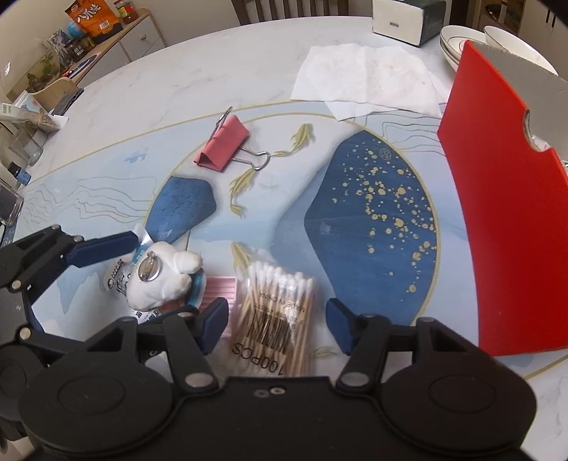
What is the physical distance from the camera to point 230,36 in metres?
0.370

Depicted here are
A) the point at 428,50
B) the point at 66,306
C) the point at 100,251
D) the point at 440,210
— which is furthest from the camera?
the point at 428,50

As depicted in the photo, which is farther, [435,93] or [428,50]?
[428,50]

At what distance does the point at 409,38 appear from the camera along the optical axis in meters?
0.276

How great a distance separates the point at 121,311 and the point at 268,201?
6.16 inches

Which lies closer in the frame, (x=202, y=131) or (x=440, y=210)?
(x=440, y=210)

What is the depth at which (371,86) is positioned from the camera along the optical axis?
24.5cm

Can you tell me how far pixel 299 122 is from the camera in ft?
0.787

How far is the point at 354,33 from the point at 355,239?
0.365 m

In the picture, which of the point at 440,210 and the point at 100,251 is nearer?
the point at 100,251

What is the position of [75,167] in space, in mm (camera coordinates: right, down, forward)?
(-306, -113, 299)

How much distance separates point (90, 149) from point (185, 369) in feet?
1.317

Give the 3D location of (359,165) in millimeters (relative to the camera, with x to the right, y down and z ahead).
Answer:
(67, -64, 208)

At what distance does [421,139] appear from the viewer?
8.23 inches

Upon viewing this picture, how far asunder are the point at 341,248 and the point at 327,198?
0.043m

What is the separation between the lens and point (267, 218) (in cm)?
20.2

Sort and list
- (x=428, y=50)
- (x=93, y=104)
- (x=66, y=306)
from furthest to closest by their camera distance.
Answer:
(x=93, y=104)
(x=428, y=50)
(x=66, y=306)

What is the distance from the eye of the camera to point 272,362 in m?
0.139

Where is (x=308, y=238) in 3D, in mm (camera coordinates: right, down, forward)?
(21, -3, 190)

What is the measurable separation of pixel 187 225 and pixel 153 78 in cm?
33.2

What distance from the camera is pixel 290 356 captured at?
0.460 feet

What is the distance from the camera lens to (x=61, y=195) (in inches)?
11.07

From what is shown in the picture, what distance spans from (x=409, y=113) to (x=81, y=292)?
379 mm
